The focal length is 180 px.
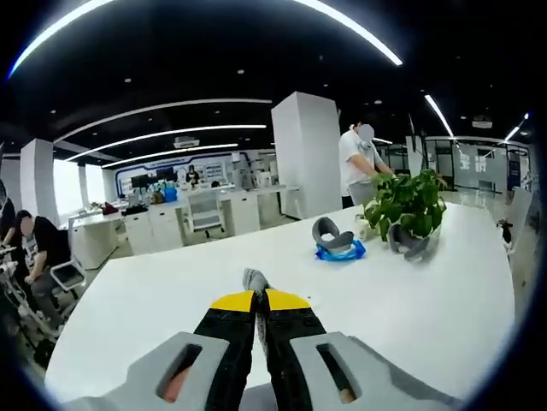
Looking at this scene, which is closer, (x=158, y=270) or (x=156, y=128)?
(x=158, y=270)

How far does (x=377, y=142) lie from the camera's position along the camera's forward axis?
5.442 meters

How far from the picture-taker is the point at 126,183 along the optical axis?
4885 millimetres

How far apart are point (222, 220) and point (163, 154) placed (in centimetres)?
448.2

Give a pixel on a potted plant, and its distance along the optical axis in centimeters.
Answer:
[408, 203], 50.4 centimeters

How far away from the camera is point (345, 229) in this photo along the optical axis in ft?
2.805

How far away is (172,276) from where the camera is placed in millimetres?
532

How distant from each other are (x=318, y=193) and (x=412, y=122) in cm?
222.7

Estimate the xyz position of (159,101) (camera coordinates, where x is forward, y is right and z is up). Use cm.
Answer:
(273.5, -222.2, 217.7)

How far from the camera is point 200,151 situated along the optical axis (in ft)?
17.581

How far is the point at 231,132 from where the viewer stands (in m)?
5.359

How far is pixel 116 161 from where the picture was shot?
465.9cm

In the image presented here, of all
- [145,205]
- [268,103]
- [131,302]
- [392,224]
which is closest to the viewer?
[131,302]

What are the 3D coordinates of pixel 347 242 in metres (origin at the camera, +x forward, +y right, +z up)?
(0.547, 0.259, -0.112)

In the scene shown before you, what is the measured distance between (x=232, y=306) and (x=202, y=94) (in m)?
3.960

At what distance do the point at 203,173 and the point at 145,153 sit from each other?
2.413 meters

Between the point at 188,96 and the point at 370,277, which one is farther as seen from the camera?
the point at 188,96

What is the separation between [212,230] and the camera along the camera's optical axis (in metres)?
3.007

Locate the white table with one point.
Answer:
(427,300)
